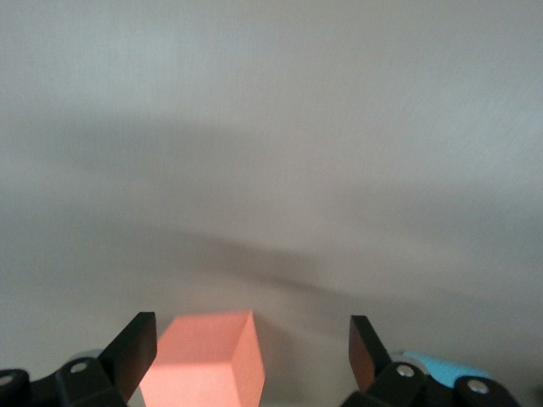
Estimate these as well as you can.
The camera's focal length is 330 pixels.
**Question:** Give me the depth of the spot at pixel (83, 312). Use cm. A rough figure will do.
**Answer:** 26 cm

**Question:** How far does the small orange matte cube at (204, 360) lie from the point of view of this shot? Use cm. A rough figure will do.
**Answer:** 20 cm

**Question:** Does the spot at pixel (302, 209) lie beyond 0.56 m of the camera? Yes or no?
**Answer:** no

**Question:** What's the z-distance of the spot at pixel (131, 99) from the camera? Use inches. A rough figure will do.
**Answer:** 9 in

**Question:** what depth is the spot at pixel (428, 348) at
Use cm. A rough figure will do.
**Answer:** 23 cm

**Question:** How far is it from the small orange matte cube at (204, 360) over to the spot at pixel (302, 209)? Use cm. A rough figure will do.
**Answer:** 11 cm

